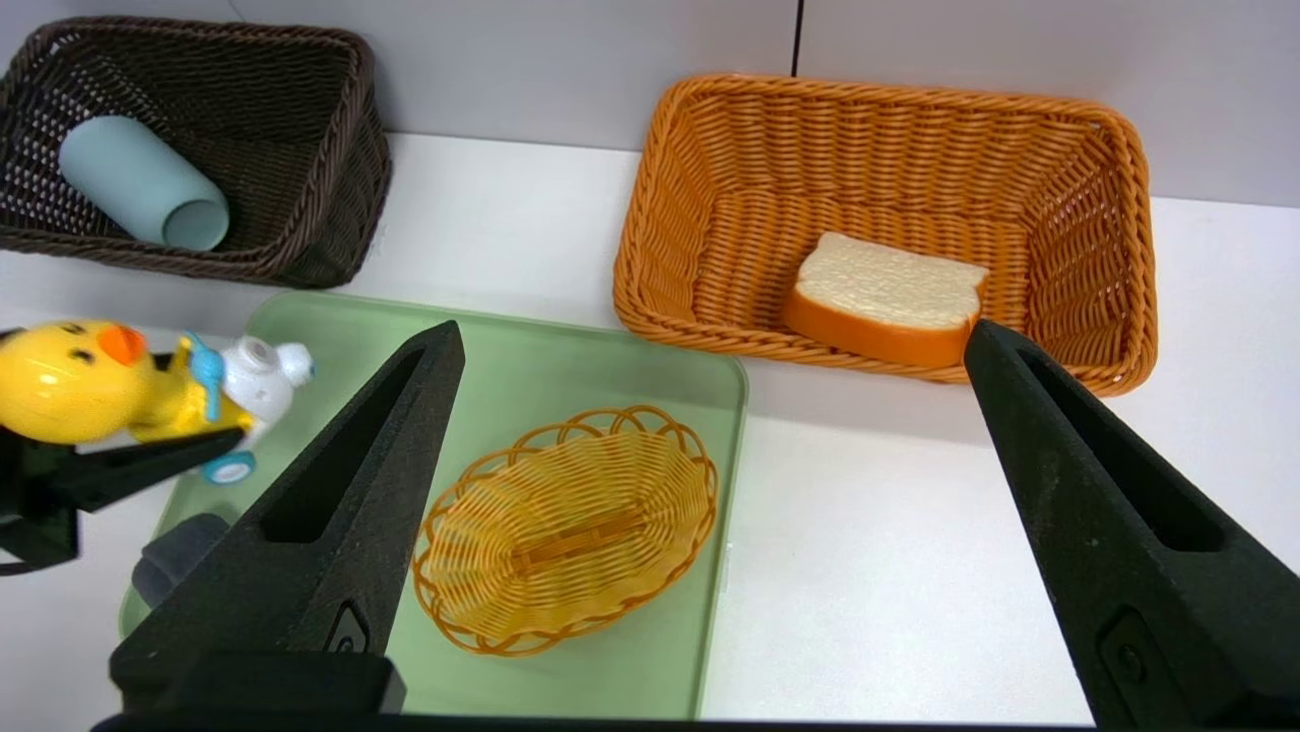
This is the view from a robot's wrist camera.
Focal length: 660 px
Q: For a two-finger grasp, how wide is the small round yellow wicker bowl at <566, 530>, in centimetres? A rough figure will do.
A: 12
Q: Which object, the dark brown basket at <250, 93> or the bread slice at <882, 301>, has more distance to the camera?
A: dark brown basket
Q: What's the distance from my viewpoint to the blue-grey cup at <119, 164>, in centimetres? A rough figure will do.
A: 48
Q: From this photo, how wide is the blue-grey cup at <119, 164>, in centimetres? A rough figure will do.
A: 7
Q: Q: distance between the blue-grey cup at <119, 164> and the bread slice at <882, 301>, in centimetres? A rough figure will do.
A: 54
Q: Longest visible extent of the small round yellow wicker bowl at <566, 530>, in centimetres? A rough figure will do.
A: 18
